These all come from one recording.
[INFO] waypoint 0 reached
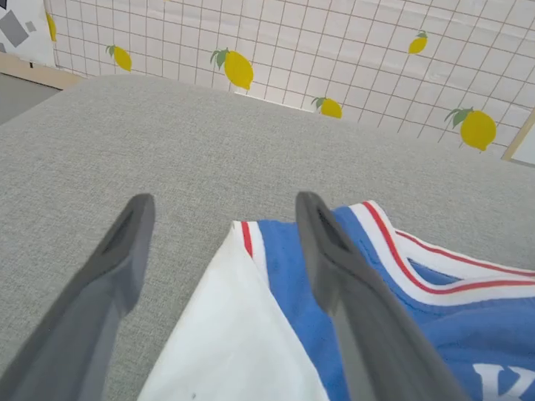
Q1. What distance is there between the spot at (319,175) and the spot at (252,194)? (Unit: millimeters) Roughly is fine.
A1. 68 mm

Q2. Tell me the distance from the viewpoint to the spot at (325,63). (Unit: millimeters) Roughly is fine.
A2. 867 mm

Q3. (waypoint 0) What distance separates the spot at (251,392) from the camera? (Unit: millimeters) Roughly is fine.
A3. 161 mm

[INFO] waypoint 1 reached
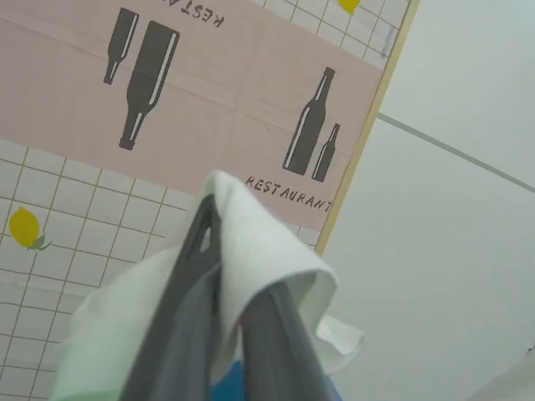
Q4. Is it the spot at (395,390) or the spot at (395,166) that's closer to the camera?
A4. The spot at (395,166)

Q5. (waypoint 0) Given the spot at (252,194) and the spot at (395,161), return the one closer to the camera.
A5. The spot at (252,194)

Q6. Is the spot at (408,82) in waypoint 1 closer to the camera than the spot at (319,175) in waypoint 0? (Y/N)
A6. N

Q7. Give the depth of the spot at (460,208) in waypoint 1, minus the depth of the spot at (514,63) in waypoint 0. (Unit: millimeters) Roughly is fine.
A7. 265 mm

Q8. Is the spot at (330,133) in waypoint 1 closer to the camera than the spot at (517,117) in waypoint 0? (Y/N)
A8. Y

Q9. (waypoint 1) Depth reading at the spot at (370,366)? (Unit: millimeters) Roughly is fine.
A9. 1068 mm

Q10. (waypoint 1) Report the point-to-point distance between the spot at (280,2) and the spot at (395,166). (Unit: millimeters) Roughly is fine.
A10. 541 mm

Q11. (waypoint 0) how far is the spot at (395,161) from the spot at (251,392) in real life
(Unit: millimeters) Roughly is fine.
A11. 270 mm

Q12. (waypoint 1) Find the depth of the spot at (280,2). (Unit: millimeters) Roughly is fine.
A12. 527 mm

